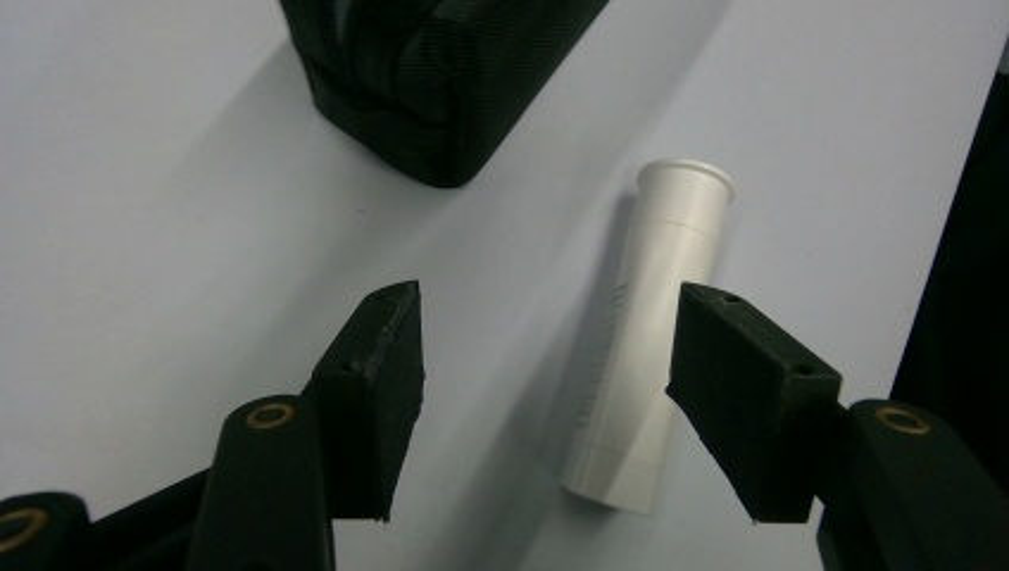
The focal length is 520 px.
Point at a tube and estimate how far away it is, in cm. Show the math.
Pixel: (648, 346)
Opposite edges: (605, 502), (691, 161)
Apparent span = √((691 − 605)² + (502 − 161)²) = 352 px
Actual span ≈ 8.9 cm
Distance = focal length × actual span ÷ apparent span = 520 × 8.9 ÷ 352 = 13.1 cm
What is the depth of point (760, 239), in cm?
16.2
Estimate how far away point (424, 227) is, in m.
0.153
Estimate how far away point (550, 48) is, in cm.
14.0
